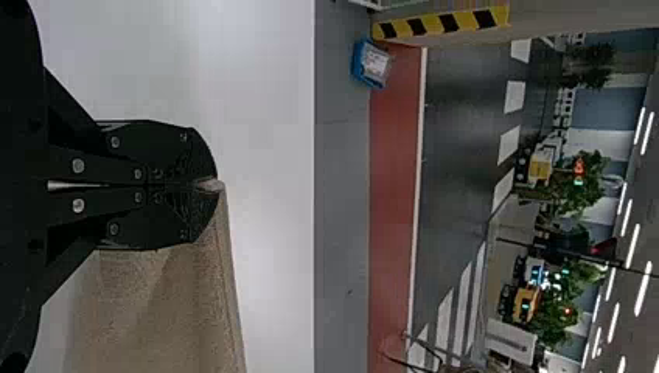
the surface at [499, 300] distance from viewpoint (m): 8.41
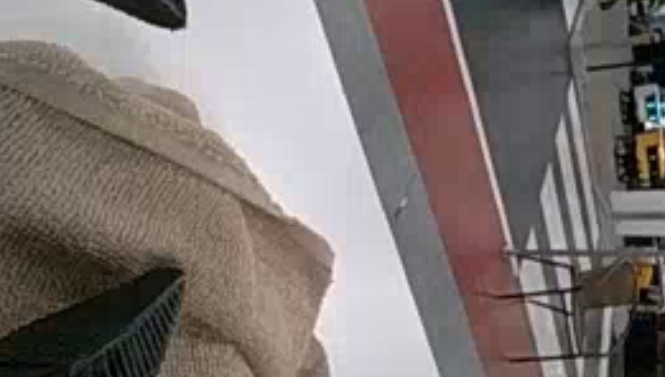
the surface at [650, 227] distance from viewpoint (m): 6.82
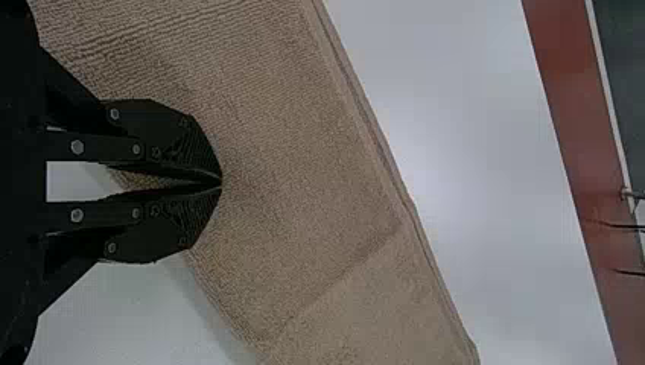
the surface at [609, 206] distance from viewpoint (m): 2.44
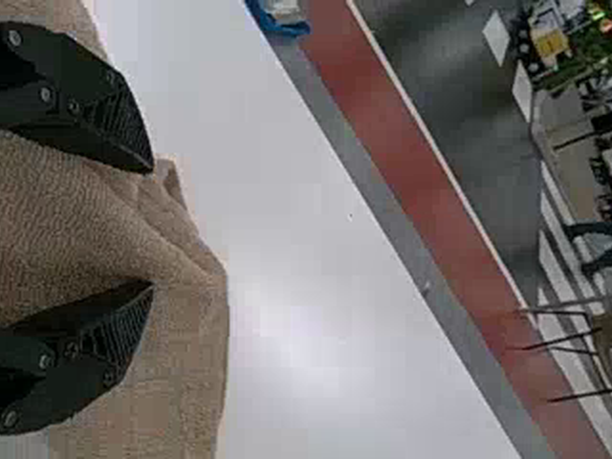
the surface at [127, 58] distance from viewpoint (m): 0.30
